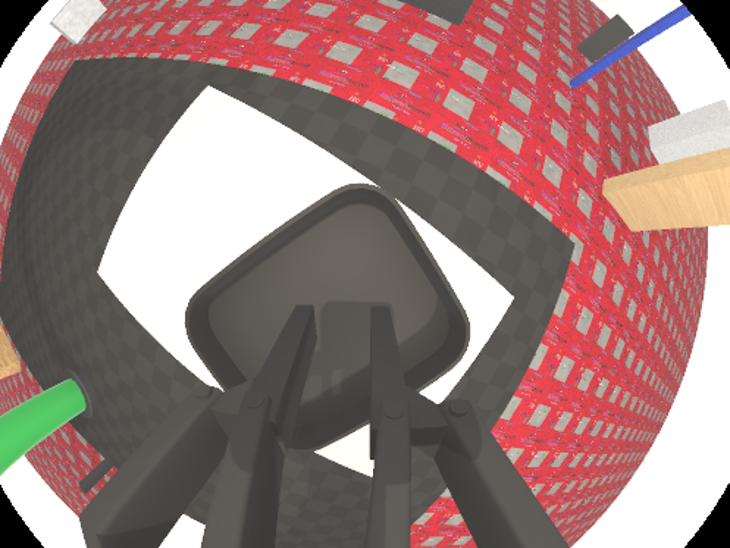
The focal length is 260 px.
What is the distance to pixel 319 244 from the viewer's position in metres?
0.248

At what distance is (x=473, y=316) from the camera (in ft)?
0.883

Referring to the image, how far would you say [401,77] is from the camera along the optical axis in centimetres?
85.5

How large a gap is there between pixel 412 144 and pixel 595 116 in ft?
5.858

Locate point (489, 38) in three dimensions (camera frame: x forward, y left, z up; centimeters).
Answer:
(88.3, -67.2, 126.6)

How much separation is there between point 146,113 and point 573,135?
167.8 centimetres

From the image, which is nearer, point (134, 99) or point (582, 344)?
point (134, 99)

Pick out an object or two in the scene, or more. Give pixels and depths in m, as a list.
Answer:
- tray [342, 291]: 0.252 m

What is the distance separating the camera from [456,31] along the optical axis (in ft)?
2.839

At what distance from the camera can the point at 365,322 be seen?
0.255 metres

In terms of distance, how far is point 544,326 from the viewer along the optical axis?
11.06 inches

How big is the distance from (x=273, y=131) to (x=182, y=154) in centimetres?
11.6

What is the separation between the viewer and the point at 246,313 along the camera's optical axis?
9.60 inches

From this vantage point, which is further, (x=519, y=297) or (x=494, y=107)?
(x=494, y=107)

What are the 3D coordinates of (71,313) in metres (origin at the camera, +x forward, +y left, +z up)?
(0.217, 0.462, -0.061)

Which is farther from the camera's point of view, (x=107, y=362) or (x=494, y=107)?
(x=494, y=107)

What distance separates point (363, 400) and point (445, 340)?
10.9 centimetres

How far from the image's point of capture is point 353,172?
0.251 metres
